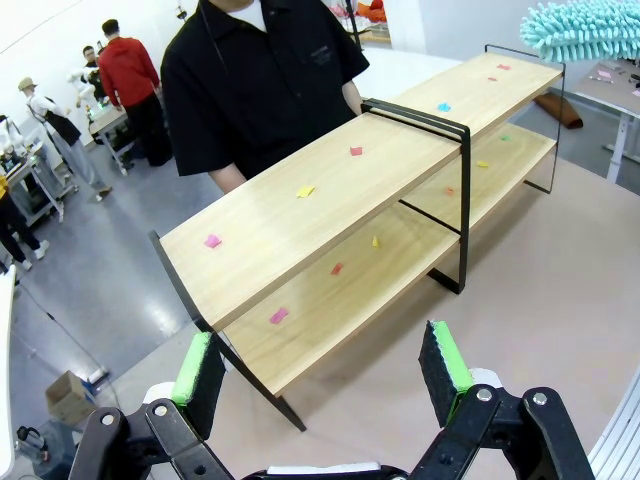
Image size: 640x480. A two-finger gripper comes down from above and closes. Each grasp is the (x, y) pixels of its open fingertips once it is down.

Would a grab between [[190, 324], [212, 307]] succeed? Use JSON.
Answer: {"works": false, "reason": "off_balance"}

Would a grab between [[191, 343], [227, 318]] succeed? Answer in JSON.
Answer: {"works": false, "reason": "slips"}

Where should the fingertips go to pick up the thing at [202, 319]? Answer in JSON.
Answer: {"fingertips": [[169, 288], [189, 274]]}

